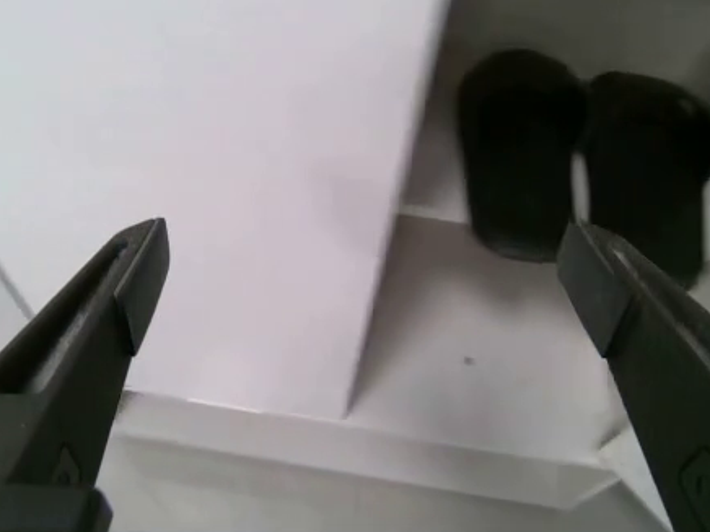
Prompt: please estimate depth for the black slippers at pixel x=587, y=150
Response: 314 millimetres from the camera.

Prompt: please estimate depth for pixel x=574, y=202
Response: 313 millimetres from the camera.

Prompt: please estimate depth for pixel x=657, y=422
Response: 95 millimetres from the camera.

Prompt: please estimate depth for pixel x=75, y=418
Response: 80 millimetres from the camera.

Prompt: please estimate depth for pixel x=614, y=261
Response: 110 millimetres from the camera.

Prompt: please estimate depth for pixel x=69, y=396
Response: 77 millimetres from the camera.

